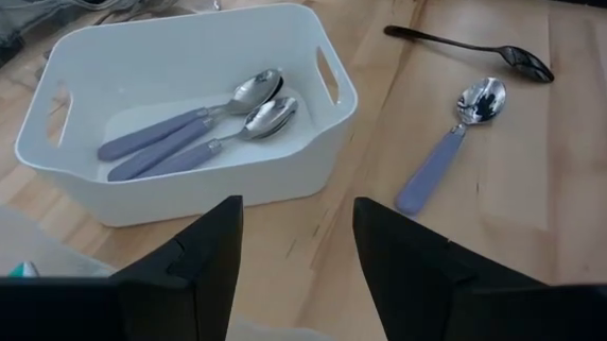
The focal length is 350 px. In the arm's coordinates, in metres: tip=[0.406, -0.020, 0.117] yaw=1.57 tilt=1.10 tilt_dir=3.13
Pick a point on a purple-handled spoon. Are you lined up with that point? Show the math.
Purple-handled spoon: pixel (448, 148)
Going straight down, the gripper lands at: (287, 332)
Offset right in the picture ≈ 0.132 m
Offset up in the picture ≈ 0.131 m
Picture right, in the arm's axes = (cos(yaw), sin(yaw)) = (cos(1.57), sin(1.57)) = (0.001, 1.000)
Picture up, in the arm's axes = (-sin(yaw), cos(yaw)) = (-1.000, 0.001)
Move = offset right × picture right + offset up × picture up = 0.132 × (0.001, 1.000) + 0.131 × (-1.000, 0.001) = (-0.131, 0.132) m
Target = tip + move = (0.406, -0.020) + (-0.131, 0.132) = (0.275, 0.112) m
Length of the move = √((-0.131)² + 0.132²) = 0.186 m
Lined up (within 0.02 m)? 0.186 ≥ 0.02, so no
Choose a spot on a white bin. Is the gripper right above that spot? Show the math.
White bin: pixel (195, 191)
Going straight down, the gripper lands at: (287, 332)
Offset right in the picture ≈ -0.058 m
Offset up in the picture ≈ 0.071 m
Picture right, in the arm's axes = (cos(yaw), sin(yaw)) = (cos(1.57), sin(1.57)) = (0.001, 1.000)
Picture up, in the arm's axes = (-sin(yaw), cos(yaw)) = (-1.000, 0.001)
Move = offset right × picture right + offset up × picture up = -0.058 × (0.001, 1.000) + 0.071 × (-1.000, 0.001) = (-0.071, -0.058) m
Target = tip + move = (0.406, -0.020) + (-0.071, -0.058) = (0.335, -0.078) m
Length of the move = √((-0.071)² + (-0.058)²) = 0.092 m
Lined up (within 0.02 m)? 0.092 ≥ 0.02, so no
